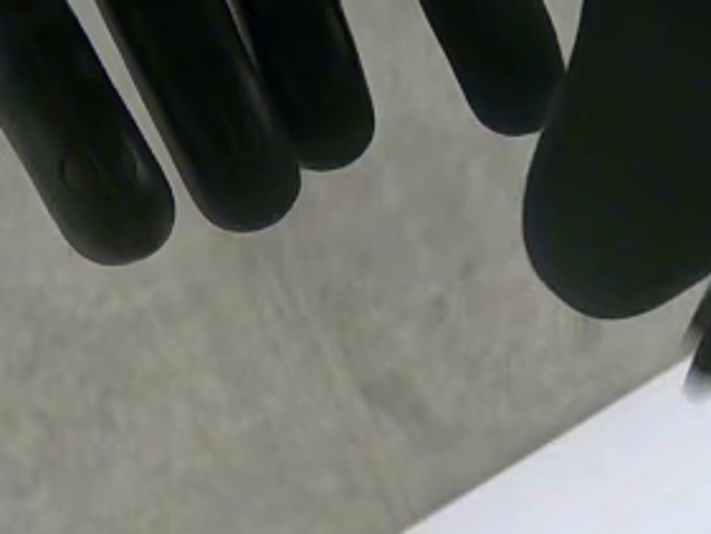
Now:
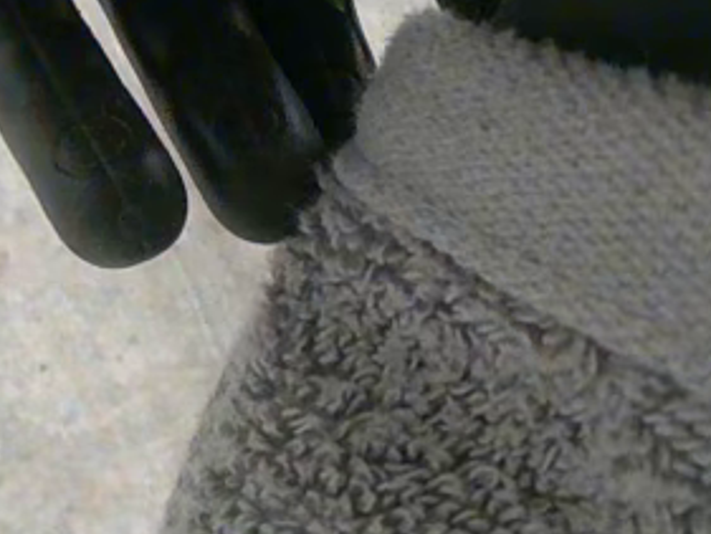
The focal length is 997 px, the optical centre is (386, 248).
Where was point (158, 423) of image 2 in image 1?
[191, 304]
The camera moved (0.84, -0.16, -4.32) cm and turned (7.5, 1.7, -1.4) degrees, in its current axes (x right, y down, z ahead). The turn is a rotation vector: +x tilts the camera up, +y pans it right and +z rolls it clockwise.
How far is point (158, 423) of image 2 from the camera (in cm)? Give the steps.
Match in image 1: (191, 304)
Lens distortion: small
With the camera's turn undone = (191, 304) rotated by (-7.5, -1.7, 1.4) degrees = (154, 432)
Shift in y = 432 - 423 = 9 px, too small to triangulate
Depth ~ 76.5 cm
